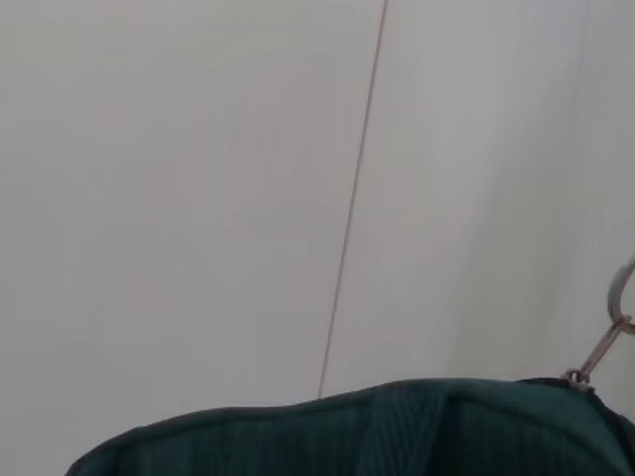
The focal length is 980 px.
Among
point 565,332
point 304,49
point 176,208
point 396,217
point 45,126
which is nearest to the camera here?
point 45,126

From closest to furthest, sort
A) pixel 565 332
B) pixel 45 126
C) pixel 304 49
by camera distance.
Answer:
pixel 45 126, pixel 304 49, pixel 565 332

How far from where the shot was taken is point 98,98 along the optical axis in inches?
20.14

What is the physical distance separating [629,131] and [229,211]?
66.8cm

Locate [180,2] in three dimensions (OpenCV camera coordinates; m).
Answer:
(-0.078, -0.135, 0.554)

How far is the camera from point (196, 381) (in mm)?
583

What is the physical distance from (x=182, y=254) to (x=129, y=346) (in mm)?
62

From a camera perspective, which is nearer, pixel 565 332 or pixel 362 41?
pixel 362 41

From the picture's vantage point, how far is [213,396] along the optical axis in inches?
23.43

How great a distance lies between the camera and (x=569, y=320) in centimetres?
101.2

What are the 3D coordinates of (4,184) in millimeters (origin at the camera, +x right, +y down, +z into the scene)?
(-151, -26, 470)

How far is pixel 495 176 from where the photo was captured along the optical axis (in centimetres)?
86.9

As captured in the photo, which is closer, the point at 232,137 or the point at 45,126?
the point at 45,126

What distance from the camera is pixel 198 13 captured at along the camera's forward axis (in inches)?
22.30

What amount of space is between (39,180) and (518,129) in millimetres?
530

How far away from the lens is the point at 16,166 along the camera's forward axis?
0.47 metres

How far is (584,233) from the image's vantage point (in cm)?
102.8

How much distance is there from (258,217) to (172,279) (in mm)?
81

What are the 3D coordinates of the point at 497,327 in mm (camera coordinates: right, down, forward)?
(161, 79, 885)

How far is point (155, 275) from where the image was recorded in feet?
1.81

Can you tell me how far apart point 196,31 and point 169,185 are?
93 millimetres

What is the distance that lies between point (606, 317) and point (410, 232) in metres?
0.42

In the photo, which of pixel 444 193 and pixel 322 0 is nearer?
pixel 322 0
